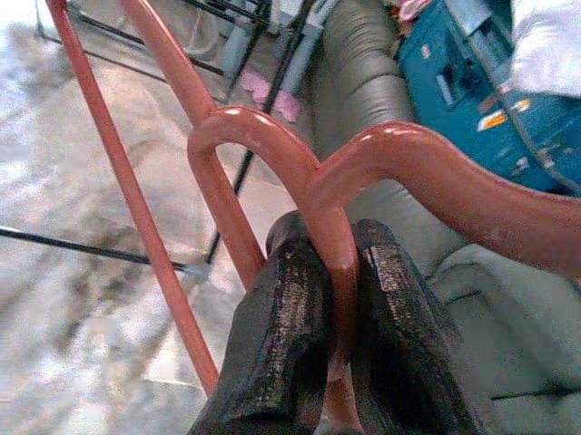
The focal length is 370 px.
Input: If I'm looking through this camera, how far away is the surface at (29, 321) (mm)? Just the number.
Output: 667
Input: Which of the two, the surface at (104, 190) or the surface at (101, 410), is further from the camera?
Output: surface at (104, 190)
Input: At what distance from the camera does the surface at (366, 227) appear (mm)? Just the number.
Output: 81
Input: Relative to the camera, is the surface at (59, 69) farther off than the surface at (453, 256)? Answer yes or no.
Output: yes
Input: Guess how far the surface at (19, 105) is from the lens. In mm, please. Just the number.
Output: 883
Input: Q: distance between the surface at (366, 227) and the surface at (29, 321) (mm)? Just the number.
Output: 789
